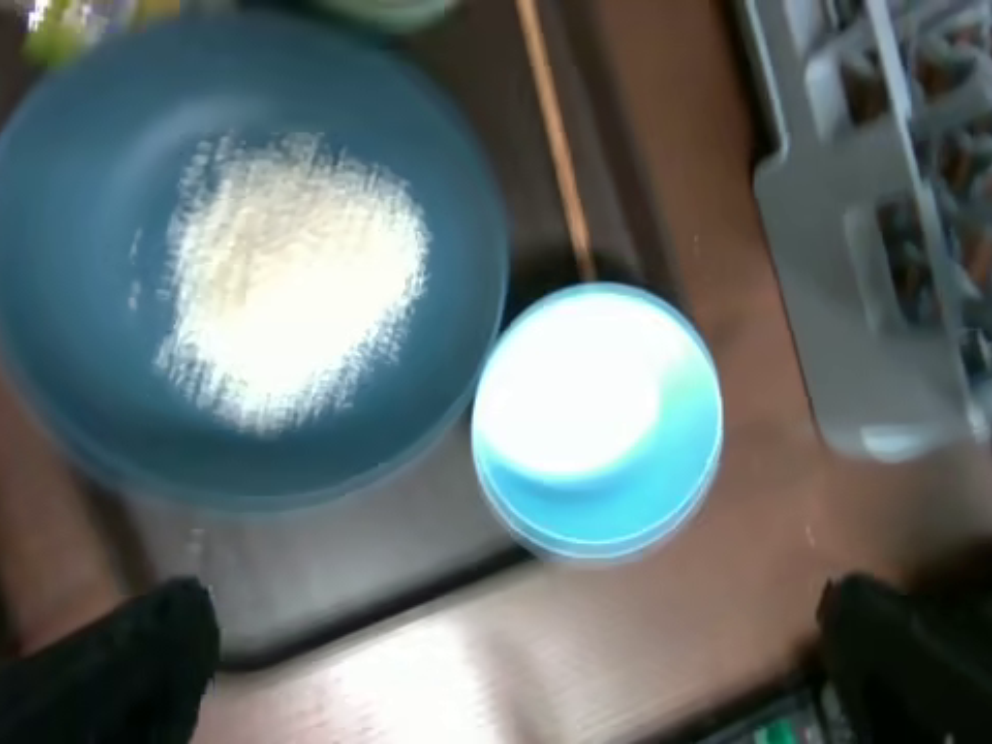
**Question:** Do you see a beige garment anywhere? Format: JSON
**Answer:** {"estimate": false}

**Question:** Find the dark-blue dish. Give the pixel, then the depth in cm. Format: JSON
**Answer:** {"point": [46, 249], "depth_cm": 27.4}

